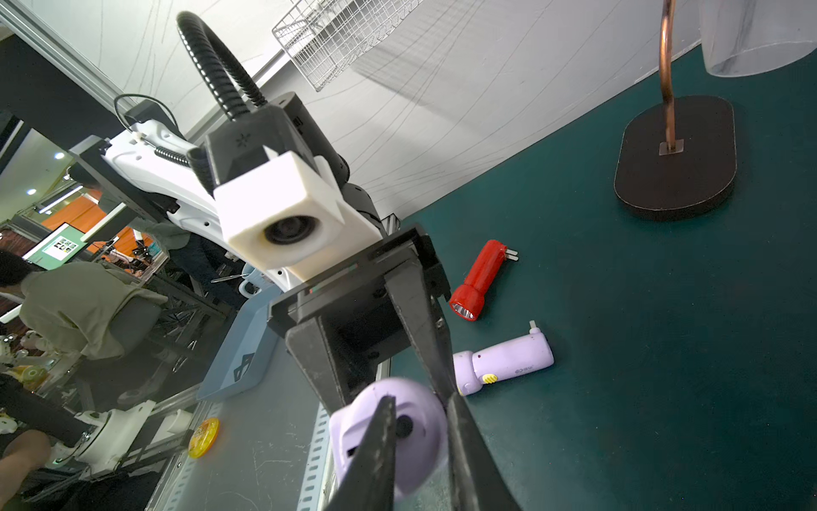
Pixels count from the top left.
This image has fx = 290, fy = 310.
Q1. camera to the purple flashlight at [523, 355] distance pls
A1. Relative to the camera, the purple flashlight at [523, 355] sits at a depth of 0.314 metres.

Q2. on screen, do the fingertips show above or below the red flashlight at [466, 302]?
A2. The fingertips appear below the red flashlight at [466, 302] in the photo.

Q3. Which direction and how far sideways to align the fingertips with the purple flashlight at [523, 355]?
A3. To line the gripper up with the purple flashlight at [523, 355], it needs to move 0.115 metres right.

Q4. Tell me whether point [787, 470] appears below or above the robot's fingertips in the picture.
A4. In the picture, point [787, 470] is below the robot's fingertips.

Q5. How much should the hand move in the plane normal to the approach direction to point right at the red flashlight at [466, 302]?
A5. The in-plane displacement from the gripper axis to the red flashlight at [466, 302] amounts to 0.068 metres right and 0.154 metres down.

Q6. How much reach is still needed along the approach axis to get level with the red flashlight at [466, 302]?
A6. Projected onto the approach axis, the distance from the fingertips to the red flashlight at [466, 302] comes to 0.269 metres.

